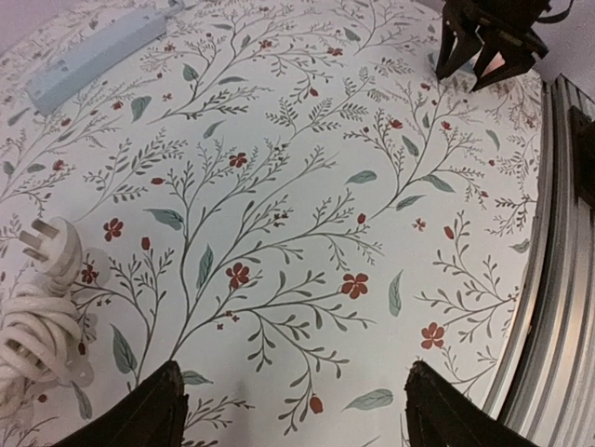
To grasp the white plug @ <44, 244>, the jaws have to slide left.
The approach depth from the fingertips to the white plug @ <44, 244> is about 60 millimetres.
